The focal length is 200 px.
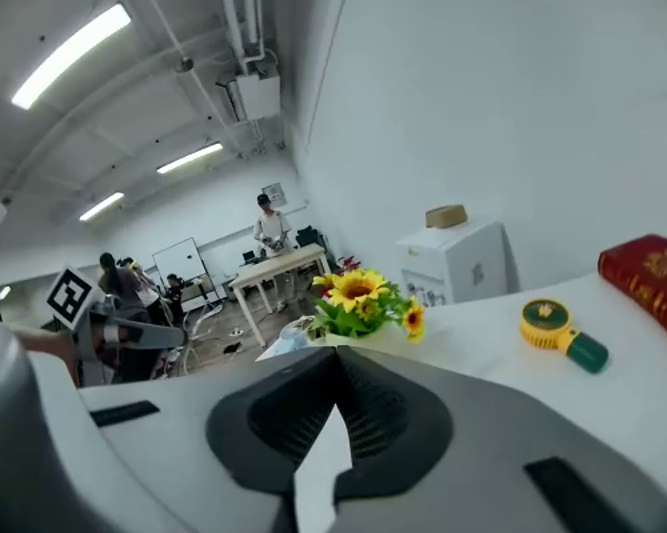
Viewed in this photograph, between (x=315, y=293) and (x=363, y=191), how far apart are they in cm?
207.3

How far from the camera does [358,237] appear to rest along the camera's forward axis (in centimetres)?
225.0

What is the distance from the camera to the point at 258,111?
248.3 cm

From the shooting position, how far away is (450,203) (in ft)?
2.521

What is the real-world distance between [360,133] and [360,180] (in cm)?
40.7

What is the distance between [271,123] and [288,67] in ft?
5.773

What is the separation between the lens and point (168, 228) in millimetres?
4189

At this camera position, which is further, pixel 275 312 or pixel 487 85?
pixel 275 312

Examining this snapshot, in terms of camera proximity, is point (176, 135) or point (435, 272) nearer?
point (435, 272)

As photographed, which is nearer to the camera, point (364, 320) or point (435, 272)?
point (364, 320)

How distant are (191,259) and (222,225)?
112.4 centimetres

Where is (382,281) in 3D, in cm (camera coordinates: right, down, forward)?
(7.3, 2.4, 29.8)

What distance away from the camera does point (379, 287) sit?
0.282 meters

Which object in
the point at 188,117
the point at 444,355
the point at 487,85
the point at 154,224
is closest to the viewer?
the point at 444,355

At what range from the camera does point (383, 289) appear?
0.896 ft

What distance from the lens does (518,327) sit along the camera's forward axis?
0.826ft

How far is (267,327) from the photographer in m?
2.618

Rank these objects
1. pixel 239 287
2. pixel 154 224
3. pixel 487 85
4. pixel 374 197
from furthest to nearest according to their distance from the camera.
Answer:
pixel 154 224 → pixel 239 287 → pixel 374 197 → pixel 487 85

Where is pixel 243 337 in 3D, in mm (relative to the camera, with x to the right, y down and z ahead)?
(-1196, 967, 2533)

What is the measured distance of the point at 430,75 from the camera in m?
0.522

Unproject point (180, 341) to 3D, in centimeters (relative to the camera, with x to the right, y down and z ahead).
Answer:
(-21.0, 10.8, 23.6)

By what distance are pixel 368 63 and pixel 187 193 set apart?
520.8 centimetres

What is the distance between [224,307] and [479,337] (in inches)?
190.65
